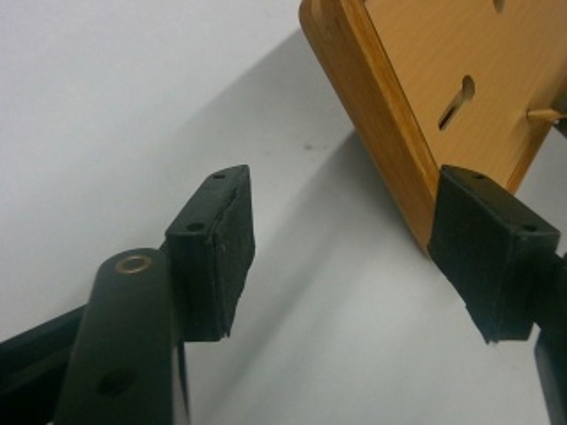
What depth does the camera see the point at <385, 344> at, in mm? 155mm.
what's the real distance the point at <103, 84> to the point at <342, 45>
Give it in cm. 11cm or so.
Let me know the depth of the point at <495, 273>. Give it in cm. 7cm from the camera.
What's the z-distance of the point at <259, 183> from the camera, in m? 0.17m, roughly.
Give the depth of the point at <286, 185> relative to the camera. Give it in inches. Looks like 7in.
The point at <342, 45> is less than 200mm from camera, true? Yes
